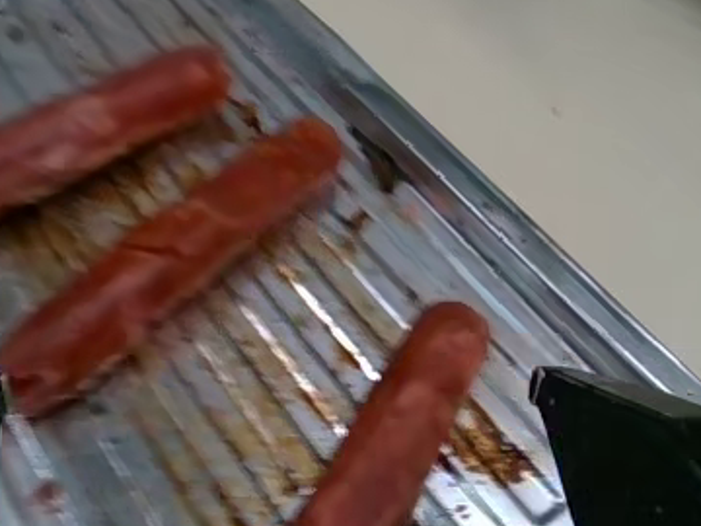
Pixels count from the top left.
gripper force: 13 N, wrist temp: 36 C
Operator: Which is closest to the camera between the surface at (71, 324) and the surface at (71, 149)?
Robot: the surface at (71, 324)
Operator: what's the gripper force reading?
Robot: The gripper force is 13 N.
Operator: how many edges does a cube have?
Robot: 12 edges
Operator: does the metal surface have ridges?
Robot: Yes, it has parallel ridges running across it.
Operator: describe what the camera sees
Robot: Three reddish sausages lie on a stained, ridged metal tray beside a plain pale surface, with a dark gripper part at the right edge.
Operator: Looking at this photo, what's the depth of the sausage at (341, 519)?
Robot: 0.124 meters
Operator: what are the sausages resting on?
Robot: a ridged metal tray
